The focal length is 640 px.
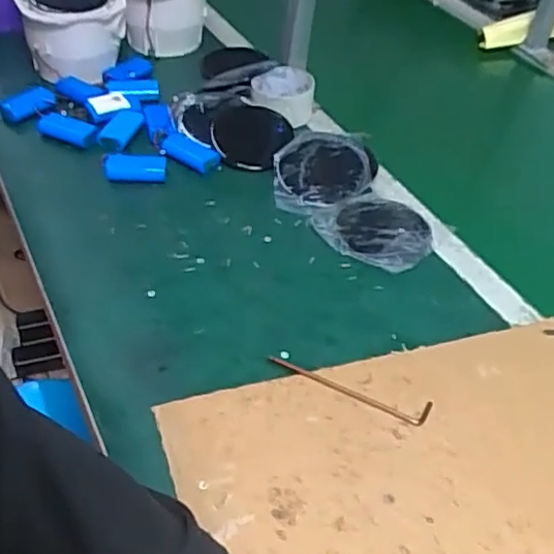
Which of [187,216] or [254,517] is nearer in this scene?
[254,517]

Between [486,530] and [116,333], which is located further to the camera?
[116,333]

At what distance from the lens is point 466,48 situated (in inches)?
46.36

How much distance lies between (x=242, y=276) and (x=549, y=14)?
2.631 ft

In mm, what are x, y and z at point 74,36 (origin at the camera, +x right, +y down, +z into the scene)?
(-269, -317, 869)

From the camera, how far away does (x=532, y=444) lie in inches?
20.40

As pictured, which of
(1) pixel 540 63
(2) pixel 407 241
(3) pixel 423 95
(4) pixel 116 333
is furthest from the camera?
(3) pixel 423 95

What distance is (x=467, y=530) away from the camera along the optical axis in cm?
45.7

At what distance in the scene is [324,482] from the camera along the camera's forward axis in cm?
47.8

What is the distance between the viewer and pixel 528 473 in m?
0.496

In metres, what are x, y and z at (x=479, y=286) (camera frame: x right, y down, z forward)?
(0.207, 0.012, 0.674)

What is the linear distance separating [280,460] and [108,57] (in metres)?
0.664

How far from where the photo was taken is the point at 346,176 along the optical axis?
2.498ft

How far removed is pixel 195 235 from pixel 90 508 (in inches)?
17.45

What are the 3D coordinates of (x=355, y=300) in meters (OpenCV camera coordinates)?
(0.076, 0.024, 0.634)

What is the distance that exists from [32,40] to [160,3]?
0.187 m

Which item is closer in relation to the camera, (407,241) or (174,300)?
(174,300)

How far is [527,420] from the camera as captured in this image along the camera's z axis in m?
0.535

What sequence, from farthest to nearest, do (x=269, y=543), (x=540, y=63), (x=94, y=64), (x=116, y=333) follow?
(x=540, y=63) > (x=94, y=64) > (x=116, y=333) > (x=269, y=543)

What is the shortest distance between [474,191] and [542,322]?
25.85 inches

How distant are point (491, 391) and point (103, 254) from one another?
1.301ft

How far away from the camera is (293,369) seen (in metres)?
0.558

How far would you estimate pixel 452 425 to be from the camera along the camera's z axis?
0.523 metres
